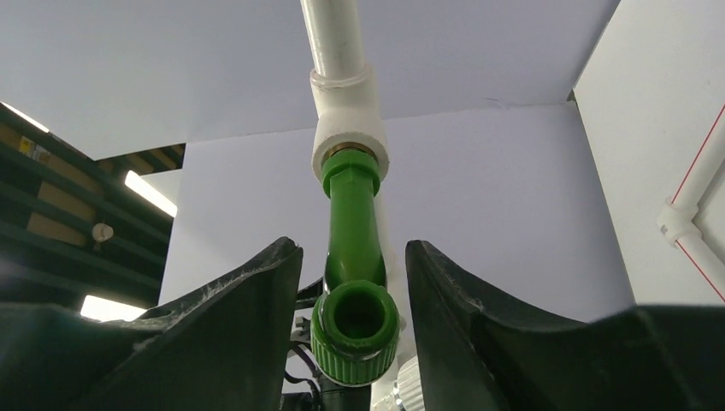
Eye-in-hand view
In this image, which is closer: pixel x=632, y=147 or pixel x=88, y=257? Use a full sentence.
Between pixel x=632, y=147 and pixel x=88, y=257, the one that comes first in depth is pixel x=632, y=147.
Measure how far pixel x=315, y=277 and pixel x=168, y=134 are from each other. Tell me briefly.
Straight-line distance, pixel x=315, y=277 to pixel x=168, y=134: 54.3 centimeters.
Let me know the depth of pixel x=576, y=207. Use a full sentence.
Along the camera's viewing axis, pixel x=576, y=207 is 73.2 centimeters out.
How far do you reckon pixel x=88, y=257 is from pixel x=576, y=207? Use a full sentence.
The direct distance between pixel x=88, y=257 and pixel x=576, y=207 works out to 241.5 centimeters.
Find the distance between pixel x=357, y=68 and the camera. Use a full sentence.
Measured from the camera, pixel x=357, y=68 is 18.0 centimeters away.
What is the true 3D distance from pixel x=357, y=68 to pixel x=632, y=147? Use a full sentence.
The estimated distance from pixel x=632, y=147 to pixel x=357, y=68 is 58.1 centimeters.
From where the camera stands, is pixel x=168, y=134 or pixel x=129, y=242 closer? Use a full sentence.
Comparing pixel x=168, y=134 and pixel x=129, y=242, the smaller distance from the camera belongs to pixel x=168, y=134.
